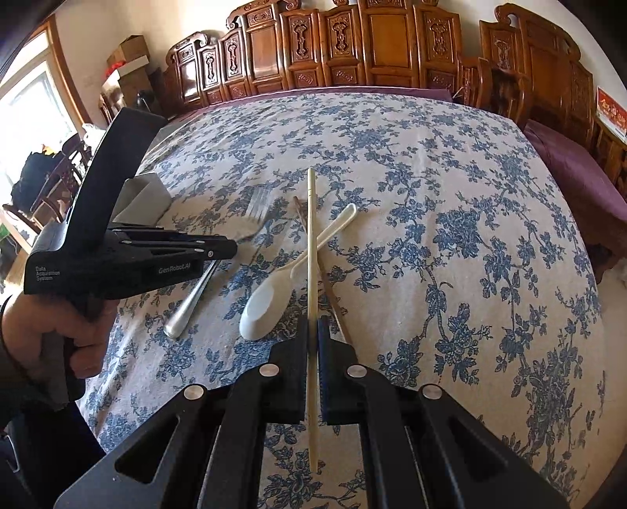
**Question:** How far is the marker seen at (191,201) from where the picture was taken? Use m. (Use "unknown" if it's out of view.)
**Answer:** unknown

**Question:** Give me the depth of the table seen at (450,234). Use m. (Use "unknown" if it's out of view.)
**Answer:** 0.195 m.

